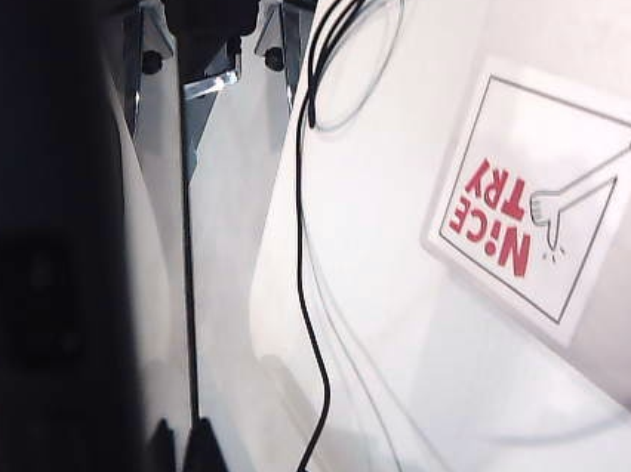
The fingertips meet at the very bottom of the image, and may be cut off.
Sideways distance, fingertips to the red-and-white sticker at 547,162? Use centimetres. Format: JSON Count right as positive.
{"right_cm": 13.0}
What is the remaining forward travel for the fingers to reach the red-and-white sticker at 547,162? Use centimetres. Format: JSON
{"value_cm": 16.8}
